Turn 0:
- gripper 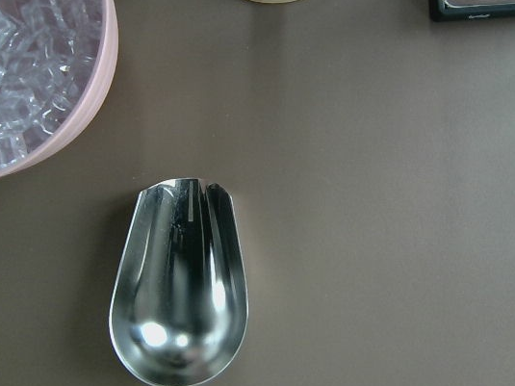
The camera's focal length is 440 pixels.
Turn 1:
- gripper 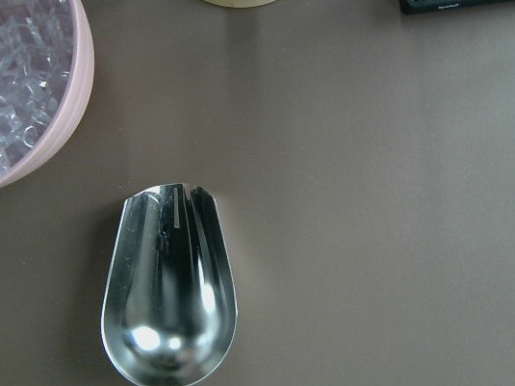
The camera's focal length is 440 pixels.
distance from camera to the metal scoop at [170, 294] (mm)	333
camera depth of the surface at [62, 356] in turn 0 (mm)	356
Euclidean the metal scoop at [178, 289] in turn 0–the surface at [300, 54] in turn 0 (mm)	202
